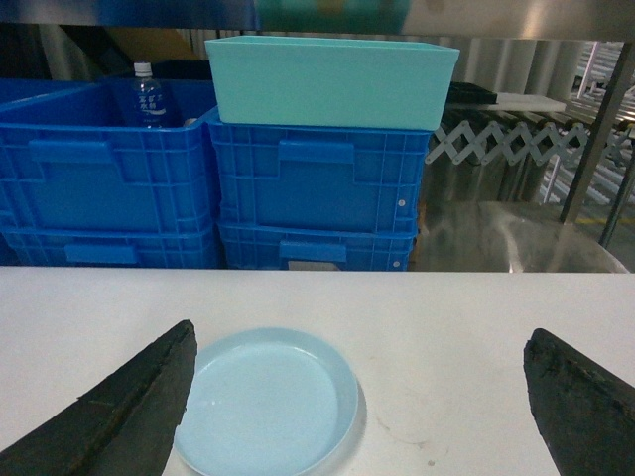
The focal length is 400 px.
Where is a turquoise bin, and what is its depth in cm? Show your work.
Pixel: (332, 80)
Endpoints: (213, 78), (449, 87)
Size in pixels = sqrt((449 - 213)^2 + (87 - 78)^2) = 236 px
Real size ≈ 30.0 cm
Distance = focal length * real size / size in pixels = 400 * 30.0 / 236 = 50.8 cm
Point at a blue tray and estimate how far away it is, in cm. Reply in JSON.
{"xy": [269, 402], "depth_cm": 39.0}
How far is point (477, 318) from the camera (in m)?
0.52
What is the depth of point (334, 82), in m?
0.50
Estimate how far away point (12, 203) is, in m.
0.56
